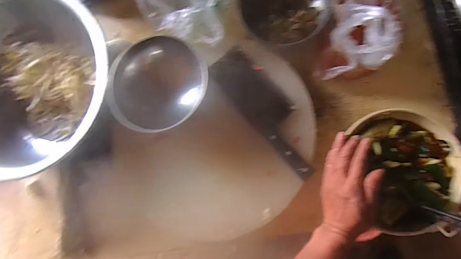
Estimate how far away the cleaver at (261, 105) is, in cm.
53.3
